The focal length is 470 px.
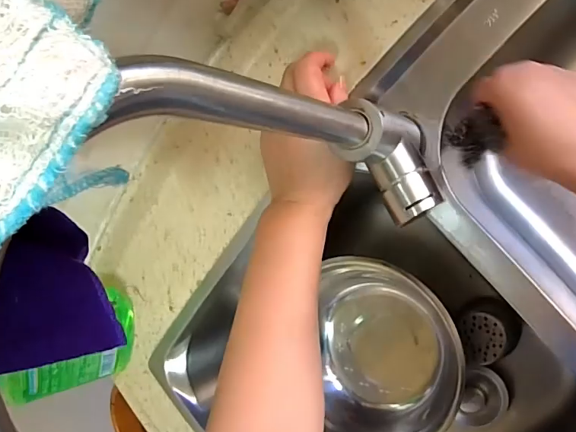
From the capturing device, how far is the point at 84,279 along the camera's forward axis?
225mm

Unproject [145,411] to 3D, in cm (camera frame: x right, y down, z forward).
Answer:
(-19.4, 23.9, 54.4)

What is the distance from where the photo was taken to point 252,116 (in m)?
0.20

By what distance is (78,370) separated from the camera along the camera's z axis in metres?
0.47

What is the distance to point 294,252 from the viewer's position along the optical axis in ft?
1.06

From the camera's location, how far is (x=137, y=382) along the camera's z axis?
0.55 m

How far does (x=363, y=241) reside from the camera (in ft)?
1.80

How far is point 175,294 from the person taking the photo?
49.9cm

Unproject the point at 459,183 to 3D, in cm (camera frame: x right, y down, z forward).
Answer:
(16.2, -3.3, 42.5)

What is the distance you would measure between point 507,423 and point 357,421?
17.7 cm

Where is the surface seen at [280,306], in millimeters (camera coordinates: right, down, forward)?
(-6, 59, 308)

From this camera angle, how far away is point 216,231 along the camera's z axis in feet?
1.51

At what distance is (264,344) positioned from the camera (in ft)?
0.96

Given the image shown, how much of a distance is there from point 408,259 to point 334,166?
0.761ft
